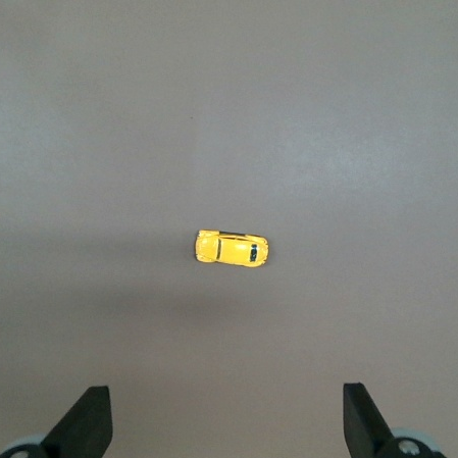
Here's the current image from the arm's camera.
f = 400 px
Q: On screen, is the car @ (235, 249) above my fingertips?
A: Yes
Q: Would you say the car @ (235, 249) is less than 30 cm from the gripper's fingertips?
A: No
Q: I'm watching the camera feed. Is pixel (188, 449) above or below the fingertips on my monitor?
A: Below
